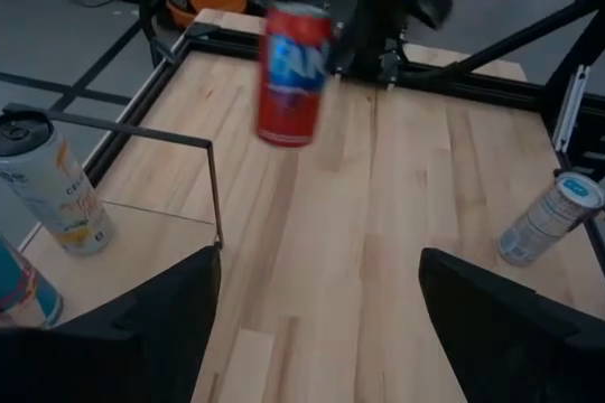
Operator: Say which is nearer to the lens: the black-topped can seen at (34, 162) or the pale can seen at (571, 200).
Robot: the black-topped can
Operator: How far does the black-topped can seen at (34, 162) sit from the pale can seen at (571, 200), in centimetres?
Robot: ~53 centimetres
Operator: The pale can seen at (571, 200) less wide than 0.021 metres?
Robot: no
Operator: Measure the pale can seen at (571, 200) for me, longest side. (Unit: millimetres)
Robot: ~141 millimetres
